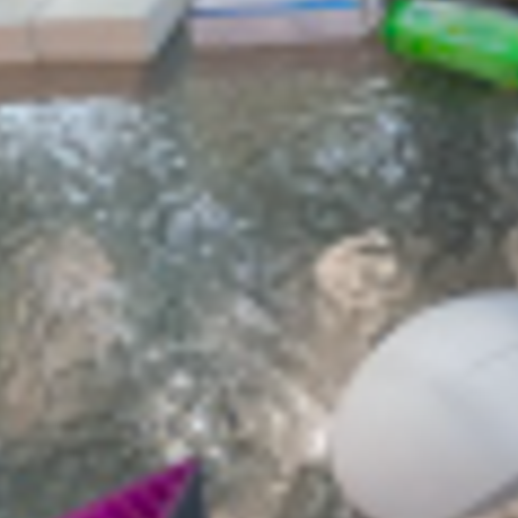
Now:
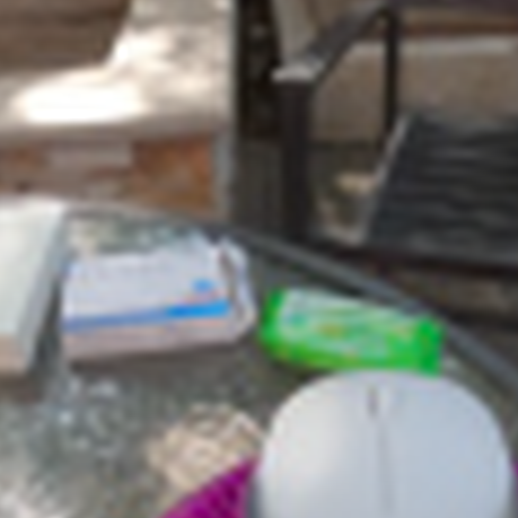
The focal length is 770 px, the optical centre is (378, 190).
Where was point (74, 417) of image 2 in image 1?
[188, 91]
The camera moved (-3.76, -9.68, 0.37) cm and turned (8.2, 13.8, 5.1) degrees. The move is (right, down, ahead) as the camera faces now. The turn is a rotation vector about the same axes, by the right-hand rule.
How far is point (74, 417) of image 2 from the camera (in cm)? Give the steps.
In image 1: (188, 91)
Lens distortion: too large to triangulate
Depth by eye: about 34.9 cm
